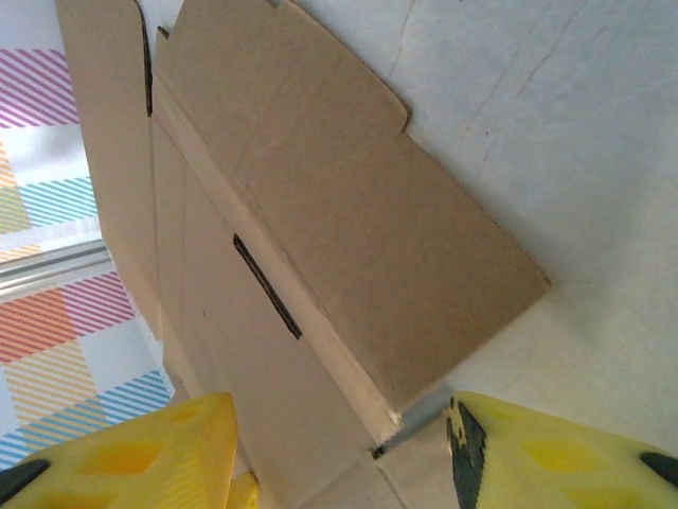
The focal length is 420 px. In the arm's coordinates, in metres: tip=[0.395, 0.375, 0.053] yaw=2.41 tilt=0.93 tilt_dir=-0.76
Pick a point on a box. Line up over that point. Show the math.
Box: pixel (314, 273)
Going straight down, the gripper lands at: (396, 380)
Gap right in the image ≈ -0.032 m
Gap up in the image ≈ 0.017 m
Image right, in the arm's axes = (cos(yaw), sin(yaw)) = (cos(2.41), sin(2.41)) = (-0.744, 0.668)
Image up, in the arm's axes = (-sin(yaw), cos(yaw)) = (-0.668, -0.744)
Move = gap right · image right + gap up · image up = -0.032 · (-0.744, 0.668) + 0.017 · (-0.668, -0.744) = (0.012, -0.034) m
Goal = tip + move = (0.395, 0.375) + (0.012, -0.034) = (0.407, 0.341) m
Length of the move = √(0.012² + (-0.034)²) = 0.036 m
Lined up before moving (within 0.02 m)? 0.036 ≥ 0.02, so no
